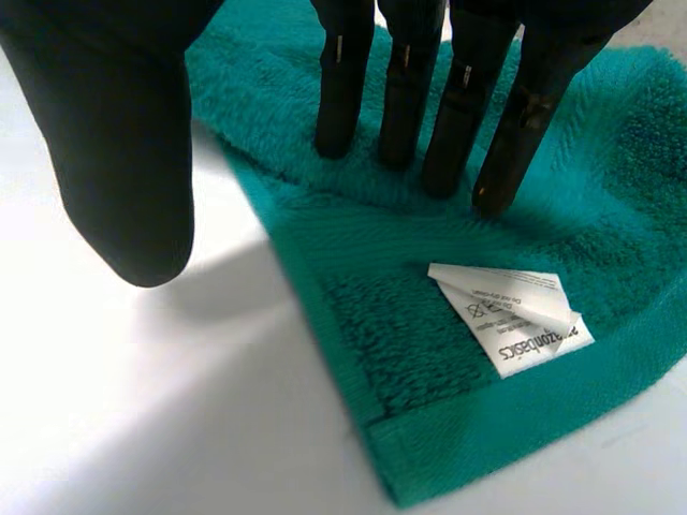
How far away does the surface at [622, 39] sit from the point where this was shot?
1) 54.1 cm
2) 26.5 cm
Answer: 1
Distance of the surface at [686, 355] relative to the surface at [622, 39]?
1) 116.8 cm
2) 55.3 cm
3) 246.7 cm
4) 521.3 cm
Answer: 2
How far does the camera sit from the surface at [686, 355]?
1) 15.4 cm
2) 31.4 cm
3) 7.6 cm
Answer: 1
